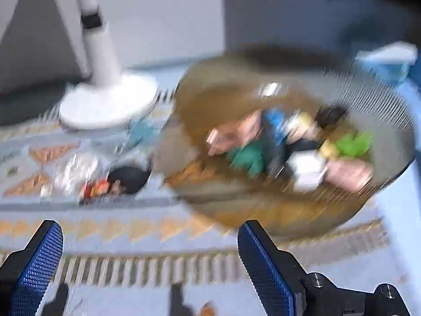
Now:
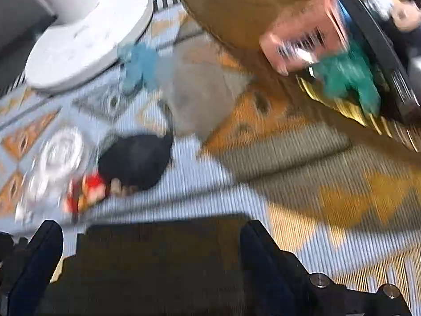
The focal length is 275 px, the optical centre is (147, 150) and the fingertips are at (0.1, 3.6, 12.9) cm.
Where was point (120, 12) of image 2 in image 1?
[135, 93]
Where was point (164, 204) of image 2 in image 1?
[137, 203]
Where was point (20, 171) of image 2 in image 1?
[44, 172]
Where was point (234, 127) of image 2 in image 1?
[185, 173]
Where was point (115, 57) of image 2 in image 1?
[126, 123]
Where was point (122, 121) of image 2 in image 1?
[123, 159]
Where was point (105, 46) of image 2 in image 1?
[121, 114]
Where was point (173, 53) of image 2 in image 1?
[161, 132]
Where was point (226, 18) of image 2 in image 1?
[195, 119]
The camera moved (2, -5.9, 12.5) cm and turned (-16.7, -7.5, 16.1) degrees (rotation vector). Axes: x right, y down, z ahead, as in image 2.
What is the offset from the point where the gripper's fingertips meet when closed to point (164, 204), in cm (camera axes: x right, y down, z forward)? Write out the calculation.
In image 1: (137, 203)
Lens distortion: small
With the camera's turn undone = (137, 203) rotated by (16.7, 7.5, -16.1) degrees = (177, 119)
Parallax in y = 119 − 204 = -85 px
Pixels from centre = 119 − 150 = -31 px
Depth = (focal length × move down − pixels from centre × move ahead) / parallax = (275 × (-5.9) − (-31) × 12.5) / (-85) = (-1622.5 − (-387.5)) / (-85) = -1235 / (-85) = 14.5 cm
Right of the camera = (x − centre x) × depth / focal length = (164 − 147) × 14.5 / 275 = 0.9 cm
Down from the camera = (y − centre y) × depth / focal length = (204 − 150) × 14.5 / 275 = 2.8 cm
From the fingertips = (right, down, depth) − fingertips = (0.9, 2.8, 14.5) − (0.1, 3.6, 12.9) = (0.8, -0.8, 1.6) cm
Between the fingers? no
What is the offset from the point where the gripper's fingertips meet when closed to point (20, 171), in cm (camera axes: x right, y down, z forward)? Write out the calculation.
In image 1: (44, 172)
Lens distortion: noticeable, but triangulation still works here
With the camera's turn undone = (44, 172) rotated by (16.7, 7.5, -16.1) degrees = (81, 115)
Parallax in x = 81 − 20 = 61 px
Pixels from centre = 81 − 147 = -66 px
Depth = (focal length × move right − pixels from centre × move ahead) / parallax = (275 × 2 − (-66) × 12.5) / 61 = (550 − (-825)) / 61 = 1375 / 61 = 22.5 cm
Right of the camera ≈ -11.2 cm
Down from the camera ≈ 1.8 cm
From the fingertips = (right, down, depth) − fingertips = (-11.2, 1.8, 22.5) − (0.1, 3.6, 12.9) = (-11.3, -1.8, 9.6) cm
Between the fingers? no
